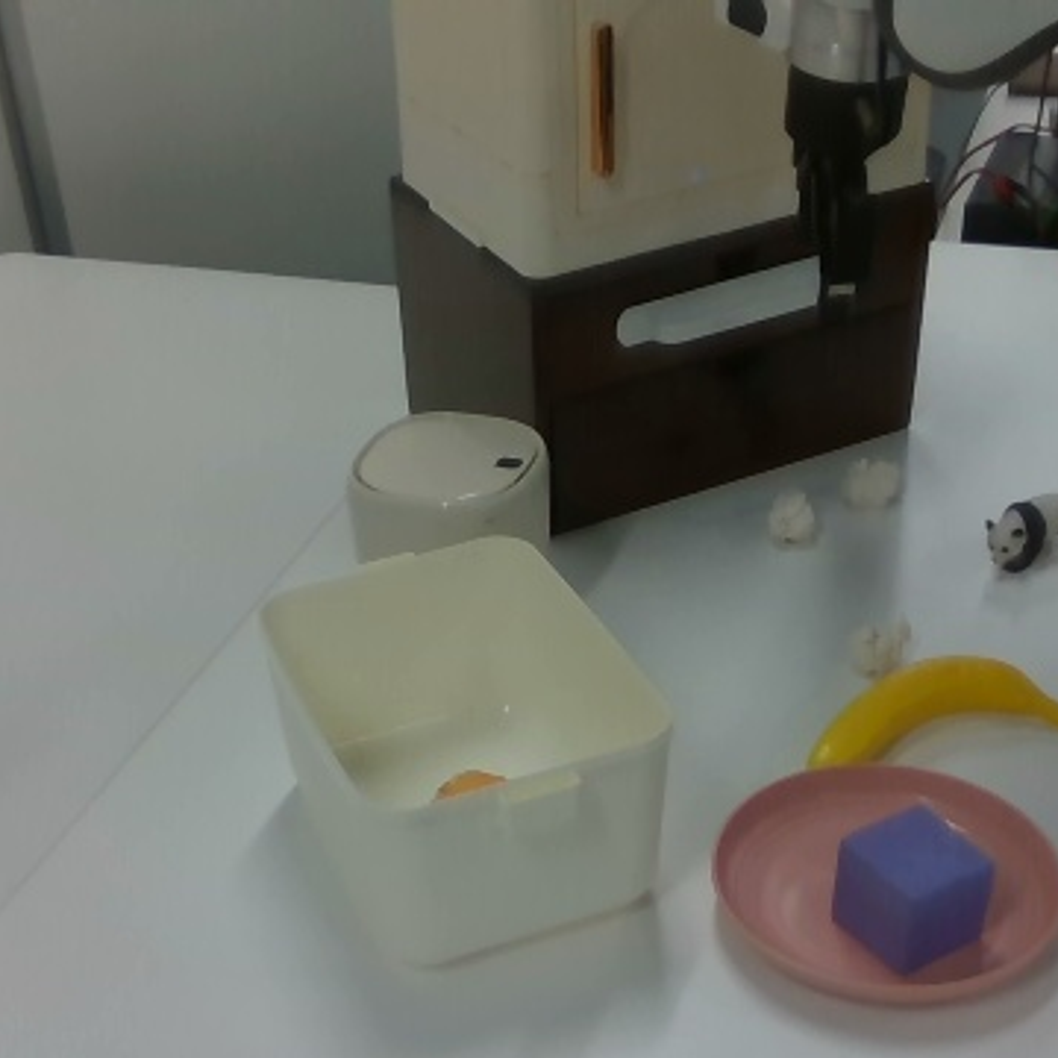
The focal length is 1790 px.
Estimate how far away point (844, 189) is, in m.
1.14
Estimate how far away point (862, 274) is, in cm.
115.8
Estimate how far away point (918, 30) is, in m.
0.95
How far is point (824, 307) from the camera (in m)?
1.21
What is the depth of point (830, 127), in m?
1.12
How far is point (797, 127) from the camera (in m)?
1.14
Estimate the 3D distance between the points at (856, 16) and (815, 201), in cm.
13.7
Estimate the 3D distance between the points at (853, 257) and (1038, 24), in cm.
25.8
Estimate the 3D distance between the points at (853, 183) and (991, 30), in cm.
21.3
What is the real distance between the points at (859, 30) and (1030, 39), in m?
0.15
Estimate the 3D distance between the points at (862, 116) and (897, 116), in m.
0.03
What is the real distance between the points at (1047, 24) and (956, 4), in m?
0.05
